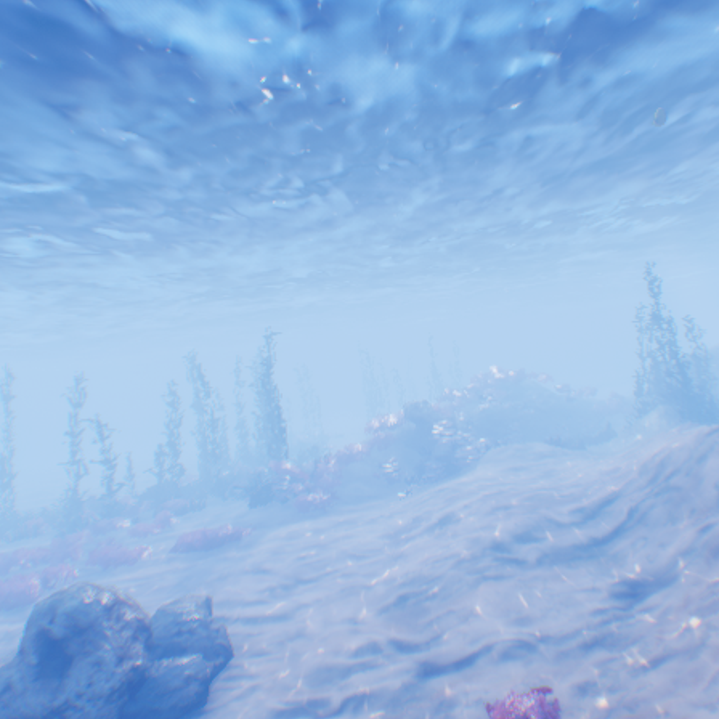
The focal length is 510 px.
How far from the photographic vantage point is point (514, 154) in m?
17.7

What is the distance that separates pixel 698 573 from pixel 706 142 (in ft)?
55.5

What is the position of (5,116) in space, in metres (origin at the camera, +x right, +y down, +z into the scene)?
(-8.41, -5.90, 12.60)

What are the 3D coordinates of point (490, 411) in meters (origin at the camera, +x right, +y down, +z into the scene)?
(7.76, 2.90, 29.84)

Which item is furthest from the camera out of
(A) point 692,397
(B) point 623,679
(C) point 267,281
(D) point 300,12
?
(C) point 267,281

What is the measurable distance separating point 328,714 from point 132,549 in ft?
42.9

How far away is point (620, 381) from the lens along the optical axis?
2594 inches

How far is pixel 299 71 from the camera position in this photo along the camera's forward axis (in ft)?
37.9

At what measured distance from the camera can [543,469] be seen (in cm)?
2016

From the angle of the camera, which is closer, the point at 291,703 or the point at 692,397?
the point at 291,703

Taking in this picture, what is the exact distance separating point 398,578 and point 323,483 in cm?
1127

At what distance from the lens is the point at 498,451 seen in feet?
75.8

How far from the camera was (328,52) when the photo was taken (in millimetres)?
10890

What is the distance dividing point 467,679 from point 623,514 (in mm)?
6134

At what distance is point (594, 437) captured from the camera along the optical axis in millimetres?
28251

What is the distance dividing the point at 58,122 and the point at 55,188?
15.3 feet

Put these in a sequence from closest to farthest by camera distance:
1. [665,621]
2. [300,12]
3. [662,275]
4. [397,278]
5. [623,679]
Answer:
[623,679], [665,621], [300,12], [397,278], [662,275]

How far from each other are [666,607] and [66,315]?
42779mm

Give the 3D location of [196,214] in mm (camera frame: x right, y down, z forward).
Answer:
(-6458, -5969, 20894)

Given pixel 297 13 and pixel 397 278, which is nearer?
pixel 297 13

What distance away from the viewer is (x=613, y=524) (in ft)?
41.2

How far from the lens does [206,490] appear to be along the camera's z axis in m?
30.5

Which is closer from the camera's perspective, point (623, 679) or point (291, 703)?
point (623, 679)
